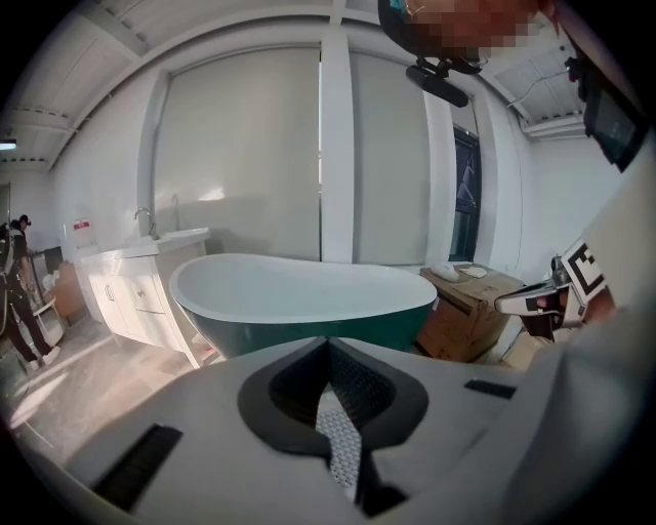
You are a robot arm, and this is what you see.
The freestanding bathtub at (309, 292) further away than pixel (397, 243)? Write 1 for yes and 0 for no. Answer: 0
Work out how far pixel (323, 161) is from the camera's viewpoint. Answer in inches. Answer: Estimated at 37.1 inches.
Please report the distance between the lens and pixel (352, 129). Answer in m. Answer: Roughly 0.891 metres from the viewpoint.
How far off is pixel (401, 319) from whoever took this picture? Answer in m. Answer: Roughly 0.541 metres.
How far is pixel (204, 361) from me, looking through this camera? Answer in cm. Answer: Looks like 76.7 centimetres.
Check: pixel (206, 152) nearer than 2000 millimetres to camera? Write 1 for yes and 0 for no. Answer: 1
